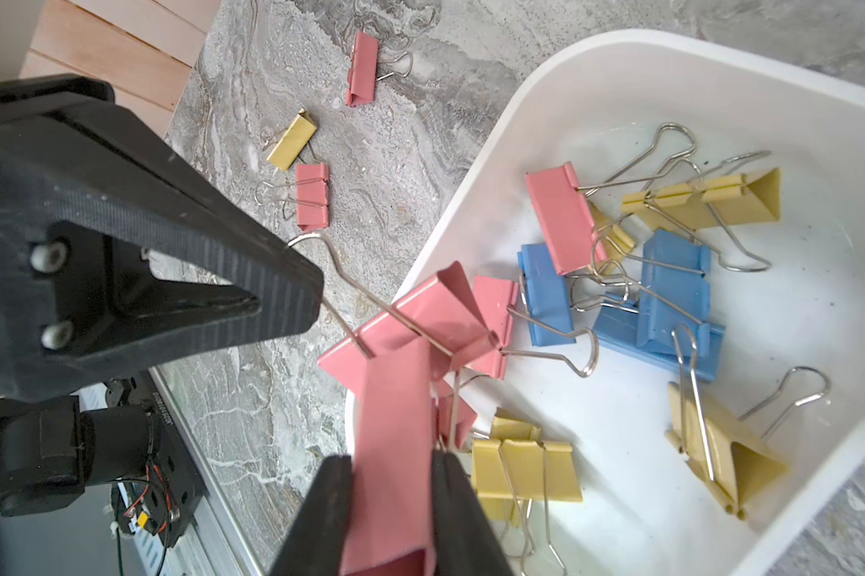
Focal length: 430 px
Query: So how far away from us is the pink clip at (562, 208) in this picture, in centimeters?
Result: I'd say 22.1 centimeters.
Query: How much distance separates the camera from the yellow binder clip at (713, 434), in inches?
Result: Close to 6.6 inches.
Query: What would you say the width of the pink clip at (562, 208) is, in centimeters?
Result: Close to 2.6 centimeters.
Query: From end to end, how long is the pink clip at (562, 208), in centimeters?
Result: It measures roughly 5.0 centimeters.
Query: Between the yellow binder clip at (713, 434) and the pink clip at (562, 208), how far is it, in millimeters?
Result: approx 107 millimeters
